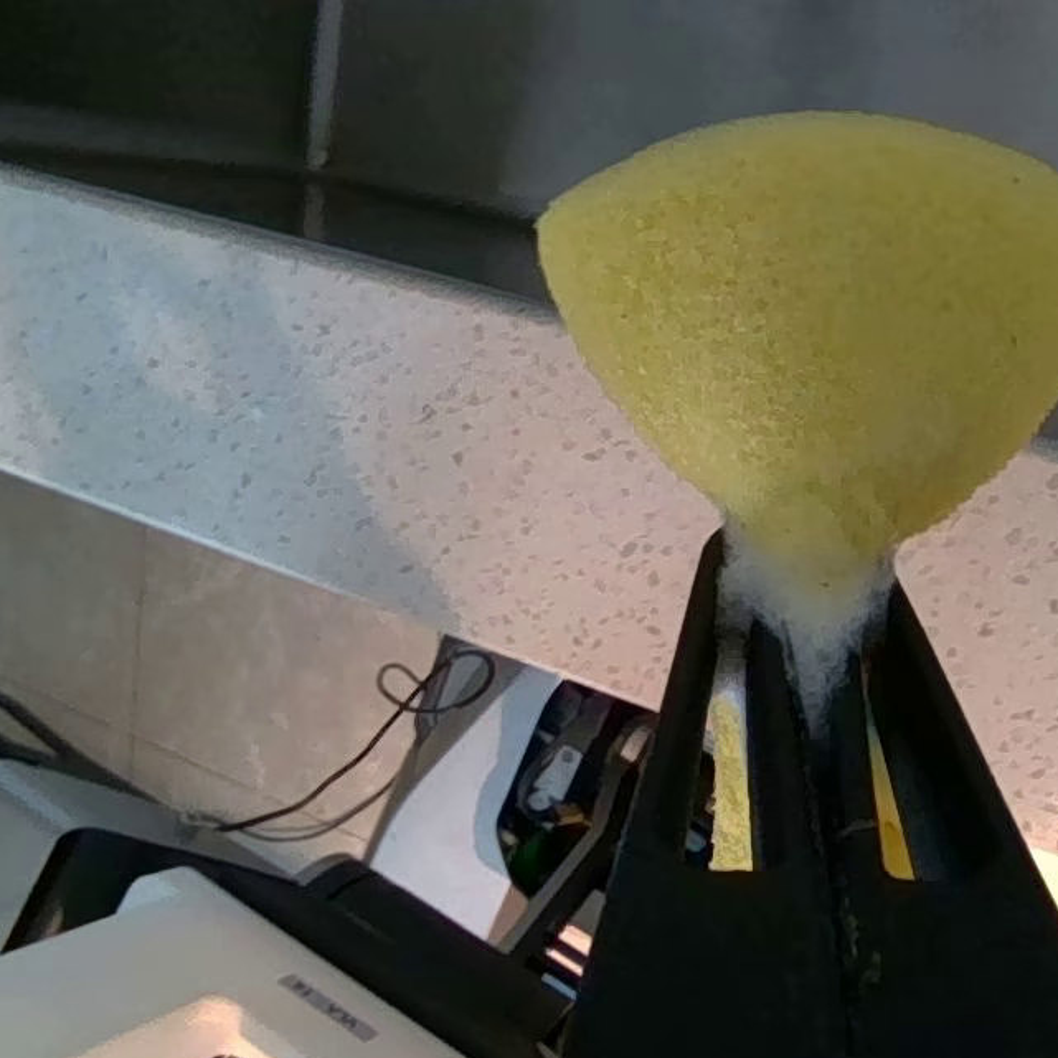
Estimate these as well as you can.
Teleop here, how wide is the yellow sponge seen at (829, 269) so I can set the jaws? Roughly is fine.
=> 4 cm
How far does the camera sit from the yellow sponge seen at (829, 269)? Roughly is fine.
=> 9 cm
